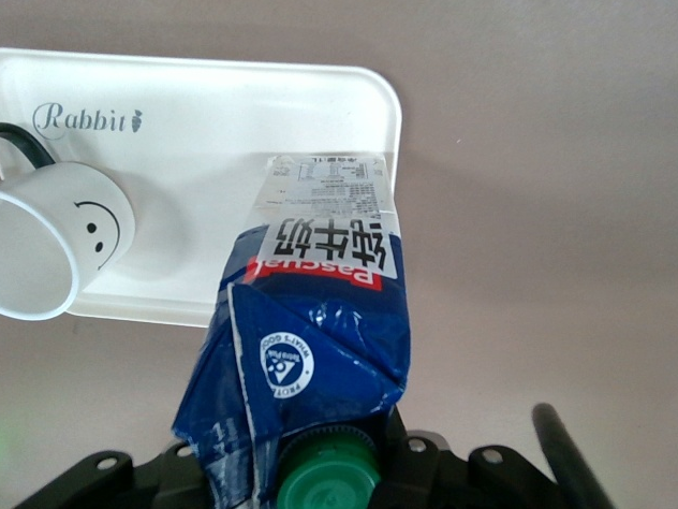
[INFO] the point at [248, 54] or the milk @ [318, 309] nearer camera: the milk @ [318, 309]
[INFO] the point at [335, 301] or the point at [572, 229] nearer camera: the point at [335, 301]
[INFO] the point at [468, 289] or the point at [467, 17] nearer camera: the point at [467, 17]
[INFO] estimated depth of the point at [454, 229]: 13.0 inches
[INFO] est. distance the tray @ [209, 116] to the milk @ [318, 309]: 9.5 inches
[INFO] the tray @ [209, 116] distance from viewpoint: 11.9 inches
